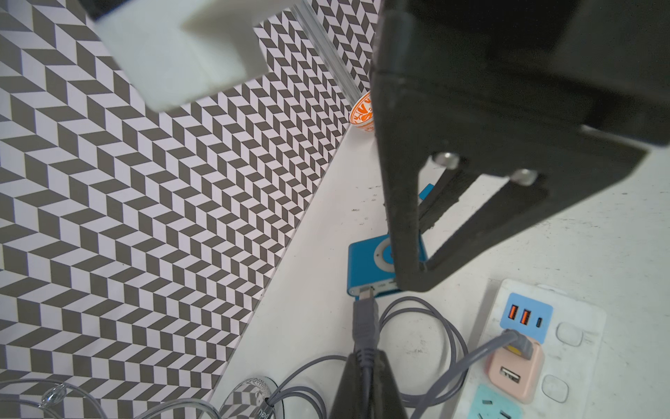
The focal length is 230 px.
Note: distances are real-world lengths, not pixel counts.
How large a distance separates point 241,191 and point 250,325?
25.2cm

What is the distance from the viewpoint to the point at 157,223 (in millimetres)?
383

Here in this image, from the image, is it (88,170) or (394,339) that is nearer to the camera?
(394,339)

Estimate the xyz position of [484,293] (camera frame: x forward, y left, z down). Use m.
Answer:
(0.265, -0.144, 0.071)

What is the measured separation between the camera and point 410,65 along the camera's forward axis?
47 mm

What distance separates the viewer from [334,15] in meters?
0.549

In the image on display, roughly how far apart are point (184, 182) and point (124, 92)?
0.446ft

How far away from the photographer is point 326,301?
1.270ft

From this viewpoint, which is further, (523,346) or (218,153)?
(218,153)

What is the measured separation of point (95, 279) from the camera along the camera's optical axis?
1.101 ft

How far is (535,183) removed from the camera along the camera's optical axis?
0.065 metres

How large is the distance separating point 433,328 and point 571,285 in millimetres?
141

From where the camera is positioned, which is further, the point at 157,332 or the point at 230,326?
the point at 230,326

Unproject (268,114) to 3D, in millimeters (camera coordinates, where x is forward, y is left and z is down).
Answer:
(508, 189, -226)

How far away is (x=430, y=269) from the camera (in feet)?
0.309

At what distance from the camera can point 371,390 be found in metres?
0.075

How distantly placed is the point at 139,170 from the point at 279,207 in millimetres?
243

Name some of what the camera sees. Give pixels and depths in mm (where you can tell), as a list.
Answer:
- pink charger [515, 369]: 164 mm
- grey cable plug [365, 323]
